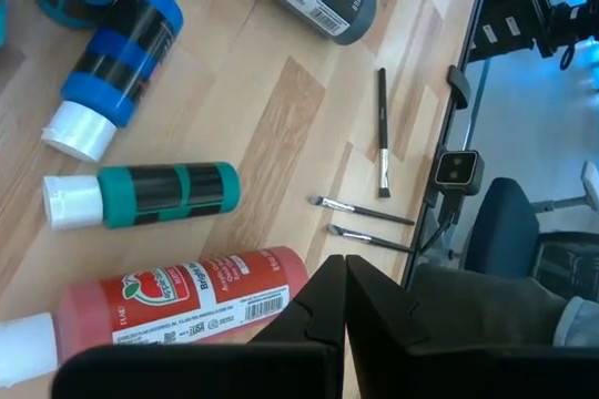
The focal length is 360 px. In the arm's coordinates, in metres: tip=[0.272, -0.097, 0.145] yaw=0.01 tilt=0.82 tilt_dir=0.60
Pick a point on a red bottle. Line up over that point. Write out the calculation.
Red bottle: at (189, 303)
Going straight down, the gripper lands at: (168, 246)
Error right in the picture ≈ -0.004 m
Error up in the picture ≈ -0.028 m
Picture right, in the arm's axes = (cos(yaw), sin(yaw)) = (cos(0.01), sin(0.01)) = (1.000, 0.010)
Picture up, in the arm's axes = (-sin(yaw), cos(yaw)) = (-0.010, 1.000)
Move = error right · picture right + error up · picture up = -0.004 · (1.000, 0.010) + (-0.028) · (-0.010, 1.000) = (-0.004, -0.028) m
Goal = tip + move = (0.272, -0.097) + (-0.004, -0.028) = (0.268, -0.125) m
Length of the move = √((-0.004)² + (-0.028)²) = 0.028 m
Lined up before moving (within 0.02 m)? 0.028 ≥ 0.02, so no
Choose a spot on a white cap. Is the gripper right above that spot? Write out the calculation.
White cap: at (21, 337)
Going straight down, the gripper lands at: (168, 246)
Error right in the picture ≈ -0.072 m
Error up in the picture ≈ -0.035 m
Picture right, in the arm's axes = (cos(yaw), sin(yaw)) = (cos(0.01), sin(0.01)) = (1.000, 0.010)
Picture up, in the arm's axes = (-sin(yaw), cos(yaw)) = (-0.010, 1.000)
Move = error right · picture right + error up · picture up = -0.072 · (1.000, 0.010) + (-0.035) · (-0.010, 1.000) = (-0.072, -0.036) m
Goal = tip + move = (0.272, -0.097) + (-0.072, -0.036) = (0.200, -0.133) m
Length of the move = √((-0.072)² + (-0.036)²) = 0.080 m
Lined up (within 0.02 m)? 0.080 ≥ 0.02, so no
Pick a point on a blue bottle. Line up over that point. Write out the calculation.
Blue bottle: at (130, 44)
Going straight down, the gripper lands at: (168, 246)
Error right in the picture ≈ -0.035 m
Error up in the picture ≈ 0.106 m
Picture right, in the arm's axes = (cos(yaw), sin(yaw)) = (cos(0.01), sin(0.01)) = (1.000, 0.010)
Picture up, in the arm's axes = (-sin(yaw), cos(yaw)) = (-0.010, 1.000)
Move = error right · picture right + error up · picture up = -0.035 · (1.000, 0.010) + 0.106 · (-0.010, 1.000) = (-0.036, 0.106) m
Goal = tip + move = (0.272, -0.097) + (-0.036, 0.106) = (0.236, 0.009) m
Length of the move = √((-0.036)² + 0.106²) = 0.112 m
Lined up before moving (within 0.02 m)? 0.112 ≥ 0.02, so no
